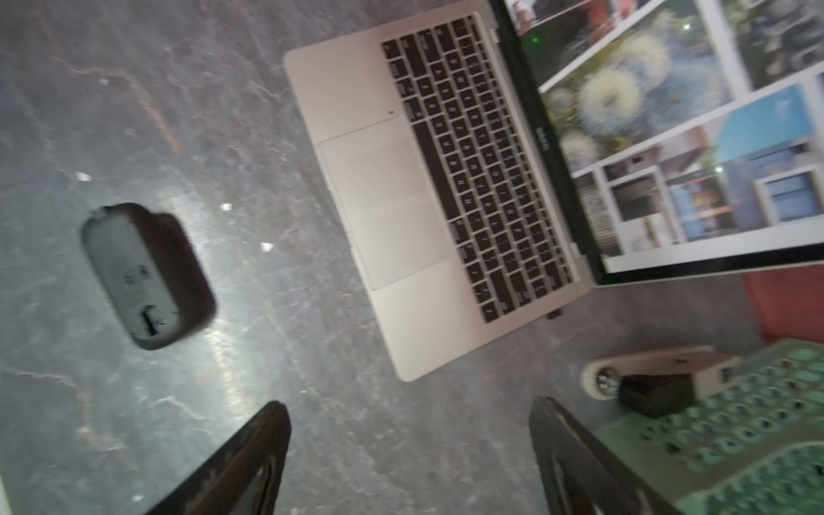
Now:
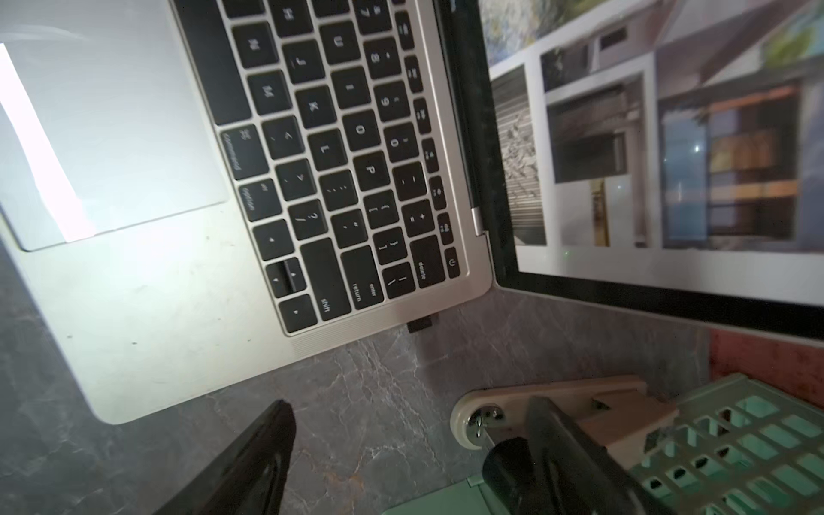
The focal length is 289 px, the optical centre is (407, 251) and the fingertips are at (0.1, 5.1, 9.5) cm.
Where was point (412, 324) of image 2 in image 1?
[549, 314]
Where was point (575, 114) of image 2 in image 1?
[625, 190]
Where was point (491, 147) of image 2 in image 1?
[579, 209]
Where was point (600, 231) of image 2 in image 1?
[652, 241]
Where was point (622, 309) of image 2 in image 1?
[674, 278]
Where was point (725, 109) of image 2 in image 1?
[693, 183]
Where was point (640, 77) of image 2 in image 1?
[653, 173]
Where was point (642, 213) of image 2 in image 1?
[671, 228]
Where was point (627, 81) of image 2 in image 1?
[647, 175]
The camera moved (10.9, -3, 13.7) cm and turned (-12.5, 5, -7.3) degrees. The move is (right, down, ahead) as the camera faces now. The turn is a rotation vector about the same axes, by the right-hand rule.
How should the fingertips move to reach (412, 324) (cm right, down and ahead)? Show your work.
Match in image 1: (549, 314)
Lens distortion: small
Without the rotation = (549, 314) rotated by (12.5, -5, 7.3) degrees = (511, 264)
Parallax in x = 511 - 412 = 99 px
Pixels from centre = 511 - 407 = 104 px
Depth = (focal length · move right - pixels from centre · move ahead) / parallax = (289 · 10.9 - 104 · 13.7) / 99 = (3150.1 - 1424.8) / 99 = 1725.3 / 99 = 17.4 cm
Right of the camera ≈ 0.3 cm
Down from the camera ≈ 4.1 cm
Offset = (right, down, depth) - fingertips = (0.3, 4.1, 17.4) - (0.1, 5.1, 9.5) = (0.2, -1.0, 7.9) cm
If I closed now, would that point be between the fingertips? no
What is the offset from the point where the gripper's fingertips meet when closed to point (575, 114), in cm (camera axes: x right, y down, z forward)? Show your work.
Match in image 1: (625, 190)
Lens distortion: small
Without the rotation = (625, 190) rotated by (12.5, -5, 7.3) degrees = (609, 154)
Parallax in y = 154 - 114 = 40 px
Pixels from centre = 154 - 251 = -97 px
Depth = (focal length · move down - pixels from centre · move ahead) / parallax = (289 · (-3) - (-97) · 13.7) / 40 = (-867 - (-1328.9)) / 40 = 461.9 / 40 = 11.5 cm
Right of the camera ≈ 6.7 cm
Down from the camera ≈ -5.1 cm
Offset = (right, down, depth) - fingertips = (6.7, -5.1, 11.5) - (0.1, 5.1, 9.5) = (6.6, -10.2, 2.0) cm
If I closed now, would that point be between the fingertips? no
